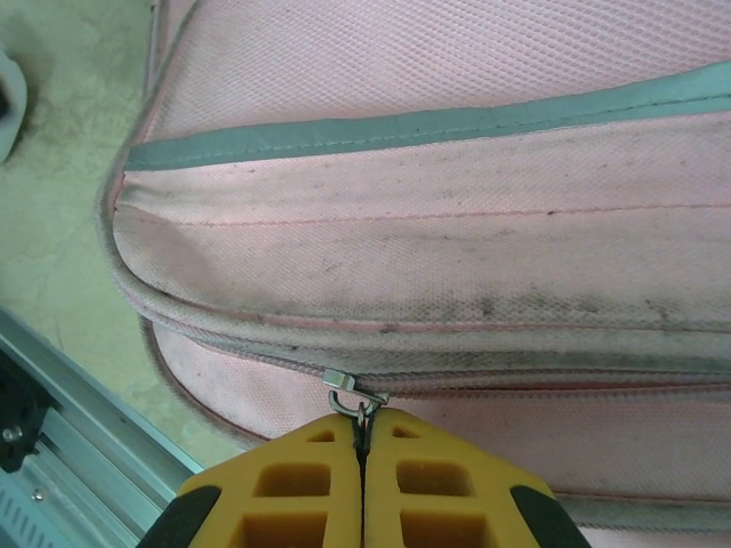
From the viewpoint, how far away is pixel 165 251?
0.125m

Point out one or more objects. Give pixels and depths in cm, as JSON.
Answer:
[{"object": "student bag", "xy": [457, 263], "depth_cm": 9.2}]

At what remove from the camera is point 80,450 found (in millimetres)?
327

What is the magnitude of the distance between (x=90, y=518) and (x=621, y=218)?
38.6cm

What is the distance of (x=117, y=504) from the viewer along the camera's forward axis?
1.018 ft

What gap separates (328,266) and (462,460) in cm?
5.1

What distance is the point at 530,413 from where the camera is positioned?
0.088 metres

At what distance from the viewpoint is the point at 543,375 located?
0.268 feet

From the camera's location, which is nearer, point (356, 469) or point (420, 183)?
point (356, 469)

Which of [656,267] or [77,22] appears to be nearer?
[656,267]

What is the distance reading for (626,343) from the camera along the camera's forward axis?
0.076m

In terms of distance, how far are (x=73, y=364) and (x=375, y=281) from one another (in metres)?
0.328

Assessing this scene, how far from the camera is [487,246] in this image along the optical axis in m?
0.093

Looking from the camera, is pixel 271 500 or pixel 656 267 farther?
pixel 656 267

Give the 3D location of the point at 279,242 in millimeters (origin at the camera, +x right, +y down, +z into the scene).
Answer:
(-21, -7, 115)

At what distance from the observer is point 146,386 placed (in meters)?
0.301

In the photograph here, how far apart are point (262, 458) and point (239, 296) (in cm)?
4.7

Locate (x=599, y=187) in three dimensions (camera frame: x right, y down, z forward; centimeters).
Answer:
(4.8, -1.7, 9.0)
